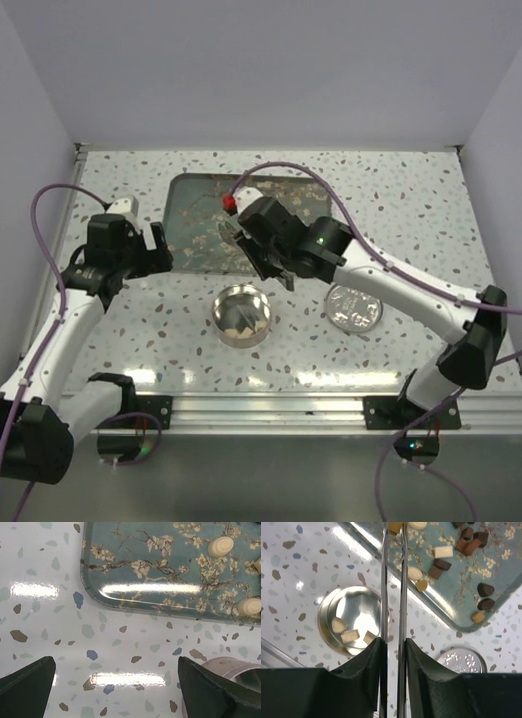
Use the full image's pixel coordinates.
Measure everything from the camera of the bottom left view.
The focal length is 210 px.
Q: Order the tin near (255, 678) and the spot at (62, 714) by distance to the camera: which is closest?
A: spot at (62, 714)
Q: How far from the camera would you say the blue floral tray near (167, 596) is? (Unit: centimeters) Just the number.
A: 29.6
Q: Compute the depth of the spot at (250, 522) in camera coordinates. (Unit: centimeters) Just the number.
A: 32.5
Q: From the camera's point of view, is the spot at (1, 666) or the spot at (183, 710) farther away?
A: spot at (183, 710)
